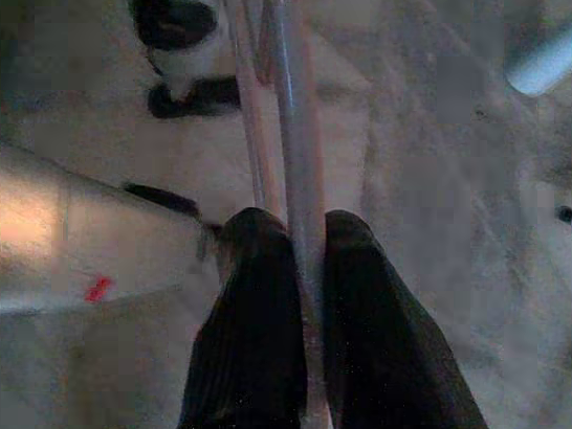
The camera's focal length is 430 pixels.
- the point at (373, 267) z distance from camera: 7 centimeters
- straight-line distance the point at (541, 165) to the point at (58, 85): 95 centimeters
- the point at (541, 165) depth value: 77 centimeters
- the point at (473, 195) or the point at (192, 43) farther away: the point at (473, 195)
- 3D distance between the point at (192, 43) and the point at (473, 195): 56 centimeters
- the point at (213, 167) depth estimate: 74 centimeters
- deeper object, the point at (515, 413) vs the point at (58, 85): the point at (58, 85)
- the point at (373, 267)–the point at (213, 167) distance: 68 centimeters
